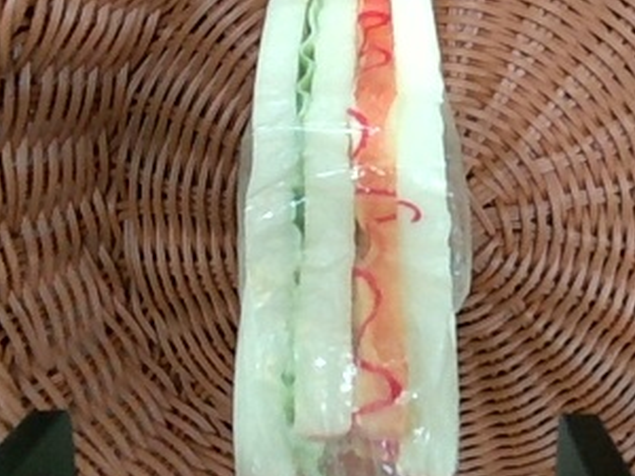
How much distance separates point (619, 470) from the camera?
12.6 centimetres

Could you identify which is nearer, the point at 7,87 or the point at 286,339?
the point at 286,339

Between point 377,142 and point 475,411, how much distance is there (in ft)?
0.424

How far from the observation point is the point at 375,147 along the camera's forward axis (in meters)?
0.202

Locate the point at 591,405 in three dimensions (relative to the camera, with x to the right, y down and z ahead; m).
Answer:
(0.097, 0.059, 0.288)

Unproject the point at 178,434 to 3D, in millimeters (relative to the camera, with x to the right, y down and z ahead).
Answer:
(-47, 68, 297)

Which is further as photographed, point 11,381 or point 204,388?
point 204,388

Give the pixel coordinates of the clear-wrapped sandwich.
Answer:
(346, 257)

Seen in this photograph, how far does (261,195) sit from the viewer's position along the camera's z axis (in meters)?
0.202

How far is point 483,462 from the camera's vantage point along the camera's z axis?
0.297m

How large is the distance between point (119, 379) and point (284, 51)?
0.429 ft

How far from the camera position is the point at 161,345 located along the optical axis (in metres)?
0.297

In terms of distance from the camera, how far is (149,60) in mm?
270

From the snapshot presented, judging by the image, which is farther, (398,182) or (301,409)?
(398,182)

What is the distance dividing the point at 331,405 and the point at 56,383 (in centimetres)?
12.9

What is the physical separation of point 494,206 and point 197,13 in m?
0.115

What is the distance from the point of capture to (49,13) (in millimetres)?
235

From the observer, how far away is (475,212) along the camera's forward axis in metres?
0.269
